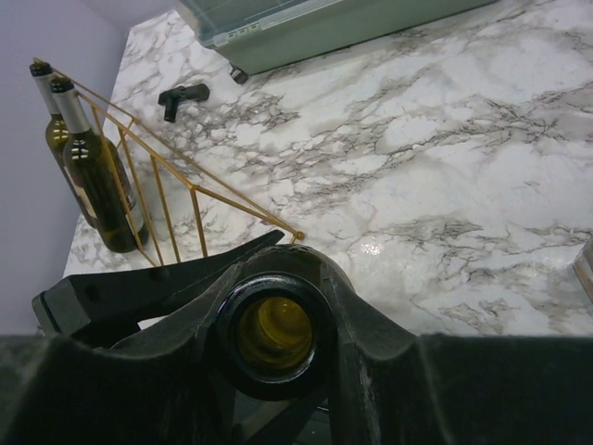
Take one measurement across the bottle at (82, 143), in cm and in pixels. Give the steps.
Actual span ≈ 28.4 cm
Opposite edges: (52, 82), (135, 248)
Span in pixels = sqrt((135 - 52)^2 + (248 - 82)^2) = 186 px
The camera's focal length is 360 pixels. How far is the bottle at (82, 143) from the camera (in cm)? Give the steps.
Depth = focal length * actual span / span in pixels = 360 * 28.4 / 186 = 55.0 cm
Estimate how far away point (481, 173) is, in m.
0.406
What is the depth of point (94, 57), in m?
0.870
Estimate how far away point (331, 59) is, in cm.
55.4
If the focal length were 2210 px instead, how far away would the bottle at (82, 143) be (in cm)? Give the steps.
Depth = focal length * actual span / span in pixels = 2210 * 28.4 / 186 = 337.4 cm
